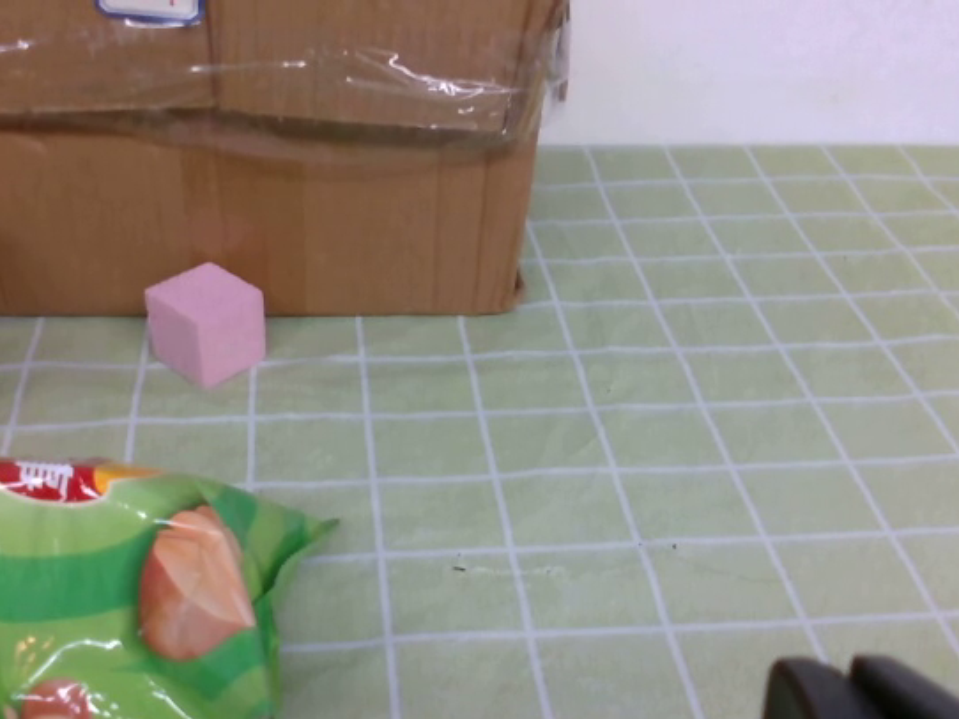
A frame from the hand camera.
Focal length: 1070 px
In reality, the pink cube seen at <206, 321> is 5.5 cm wide.
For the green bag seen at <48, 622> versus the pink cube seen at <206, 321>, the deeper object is the pink cube.
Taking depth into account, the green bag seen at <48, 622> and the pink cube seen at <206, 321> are 18.2 cm apart.
